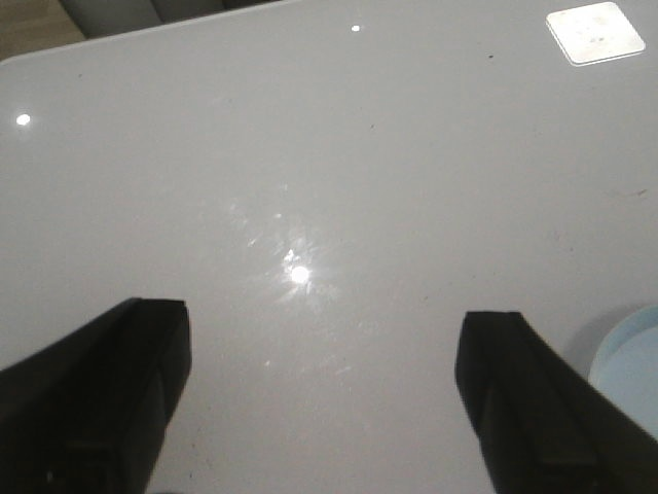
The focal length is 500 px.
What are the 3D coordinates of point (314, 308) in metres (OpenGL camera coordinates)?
(-0.014, -0.073, -0.437)

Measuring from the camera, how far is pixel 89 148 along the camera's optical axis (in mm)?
569

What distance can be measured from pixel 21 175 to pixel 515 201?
1.708 feet

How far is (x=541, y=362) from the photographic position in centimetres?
9.5

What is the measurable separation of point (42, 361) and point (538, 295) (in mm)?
402

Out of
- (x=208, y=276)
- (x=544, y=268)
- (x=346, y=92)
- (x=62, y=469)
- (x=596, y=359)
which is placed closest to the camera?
(x=62, y=469)

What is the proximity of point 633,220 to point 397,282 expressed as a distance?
0.213 metres

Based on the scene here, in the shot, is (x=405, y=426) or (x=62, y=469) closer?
(x=62, y=469)

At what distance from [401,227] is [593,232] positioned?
0.165 meters

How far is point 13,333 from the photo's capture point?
460mm

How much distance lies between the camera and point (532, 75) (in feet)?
1.786

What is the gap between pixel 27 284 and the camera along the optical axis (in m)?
0.486

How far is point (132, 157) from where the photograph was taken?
554mm

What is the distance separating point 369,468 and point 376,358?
0.262ft

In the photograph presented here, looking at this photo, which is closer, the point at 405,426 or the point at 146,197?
the point at 405,426

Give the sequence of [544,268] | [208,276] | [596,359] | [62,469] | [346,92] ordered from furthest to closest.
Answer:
[346,92] > [208,276] > [544,268] > [596,359] > [62,469]

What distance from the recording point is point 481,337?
10.4 cm

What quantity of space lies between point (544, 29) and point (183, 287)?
0.484 m

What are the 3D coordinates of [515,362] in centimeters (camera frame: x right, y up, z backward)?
(3.5, -2.6, -9.5)

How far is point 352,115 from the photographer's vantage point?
54.6 cm

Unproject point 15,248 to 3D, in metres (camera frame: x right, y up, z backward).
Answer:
(-0.314, -0.024, -0.509)

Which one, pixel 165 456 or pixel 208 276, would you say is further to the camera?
pixel 208 276

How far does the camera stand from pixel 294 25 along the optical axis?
63.5cm
